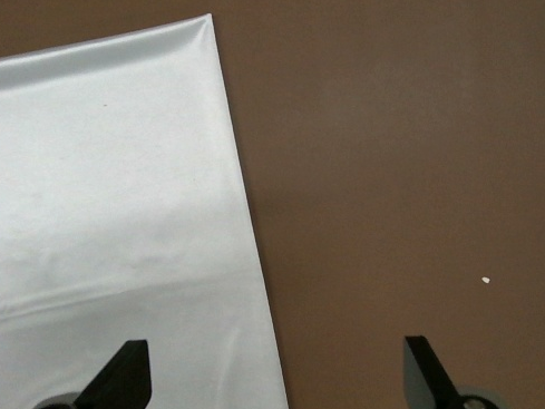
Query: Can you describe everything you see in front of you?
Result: A smooth, slightly shiny white cloth covers the left side of a flat brown surface, with one of its corners near the top. The right side is mostly empty apart from a tiny white speck. Two dark gripper fingers show at the bottom edge, one over the cloth and one over the brown surface.
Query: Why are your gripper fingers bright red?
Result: They aren't red; they're black.
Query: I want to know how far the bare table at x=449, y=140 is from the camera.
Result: 54.4 cm.
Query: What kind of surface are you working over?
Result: A plain brown, flat surface
